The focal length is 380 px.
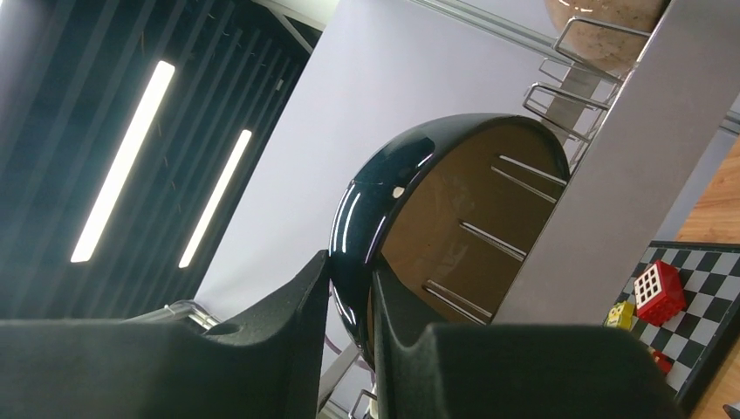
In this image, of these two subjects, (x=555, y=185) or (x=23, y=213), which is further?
(x=23, y=213)

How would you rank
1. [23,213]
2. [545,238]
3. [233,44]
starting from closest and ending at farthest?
[545,238] → [23,213] → [233,44]

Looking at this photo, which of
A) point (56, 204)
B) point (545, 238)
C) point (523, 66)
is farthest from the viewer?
point (56, 204)

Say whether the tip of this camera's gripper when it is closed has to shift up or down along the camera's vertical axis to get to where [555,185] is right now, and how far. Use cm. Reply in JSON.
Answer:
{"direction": "up", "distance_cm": 2.9}

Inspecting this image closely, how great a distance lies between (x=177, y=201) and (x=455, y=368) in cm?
268.8

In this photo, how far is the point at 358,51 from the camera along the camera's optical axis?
3.130ft

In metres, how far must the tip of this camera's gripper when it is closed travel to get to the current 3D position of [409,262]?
0.033

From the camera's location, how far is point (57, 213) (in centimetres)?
177.6

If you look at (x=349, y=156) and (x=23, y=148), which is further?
(x=23, y=148)

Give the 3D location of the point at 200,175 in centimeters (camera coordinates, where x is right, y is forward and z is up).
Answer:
(-110.8, 249.1, 21.4)

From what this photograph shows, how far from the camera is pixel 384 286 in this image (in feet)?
0.332

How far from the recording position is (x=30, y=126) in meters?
1.521

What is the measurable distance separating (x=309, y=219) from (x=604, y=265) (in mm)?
897

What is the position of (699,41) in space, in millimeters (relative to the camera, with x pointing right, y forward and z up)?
(106, 119, 53)

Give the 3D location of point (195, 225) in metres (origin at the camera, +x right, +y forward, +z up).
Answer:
(-1.224, 2.680, -0.133)

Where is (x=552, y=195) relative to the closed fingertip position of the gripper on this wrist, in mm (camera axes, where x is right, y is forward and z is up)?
(90, 20, 25)

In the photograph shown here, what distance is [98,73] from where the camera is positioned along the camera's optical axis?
5.436 ft

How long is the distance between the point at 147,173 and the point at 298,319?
2.396m

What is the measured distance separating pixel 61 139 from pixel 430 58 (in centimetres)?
167.4

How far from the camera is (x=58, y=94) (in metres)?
1.550

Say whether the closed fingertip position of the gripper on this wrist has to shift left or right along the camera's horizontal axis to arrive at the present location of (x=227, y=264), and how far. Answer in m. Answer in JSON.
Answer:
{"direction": "left", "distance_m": 0.385}

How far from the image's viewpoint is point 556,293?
0.407ft

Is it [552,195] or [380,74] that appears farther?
[380,74]

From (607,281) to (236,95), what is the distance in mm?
2616

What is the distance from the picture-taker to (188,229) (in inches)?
103.91

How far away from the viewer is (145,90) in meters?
1.821

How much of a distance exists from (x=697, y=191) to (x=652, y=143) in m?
0.873
